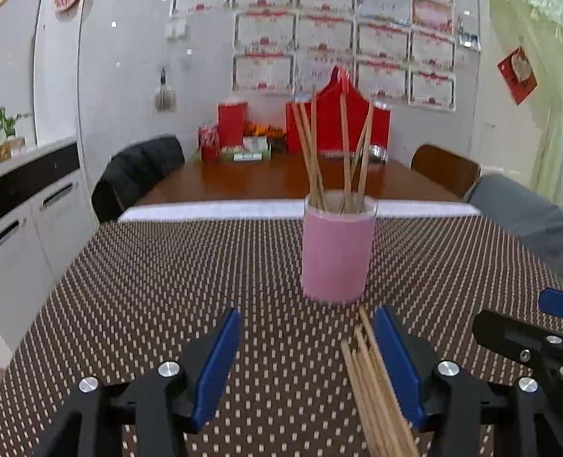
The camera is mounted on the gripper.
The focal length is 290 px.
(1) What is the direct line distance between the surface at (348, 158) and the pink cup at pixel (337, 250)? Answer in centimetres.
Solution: Approximately 12.1 centimeters.
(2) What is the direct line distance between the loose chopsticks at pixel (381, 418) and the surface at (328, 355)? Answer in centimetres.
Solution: Approximately 8.5 centimeters.
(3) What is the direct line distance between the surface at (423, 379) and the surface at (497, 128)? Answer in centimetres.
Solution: Approximately 193.7 centimeters.
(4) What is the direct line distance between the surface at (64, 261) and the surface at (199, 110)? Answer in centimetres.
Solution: Approximately 96.1 centimeters.
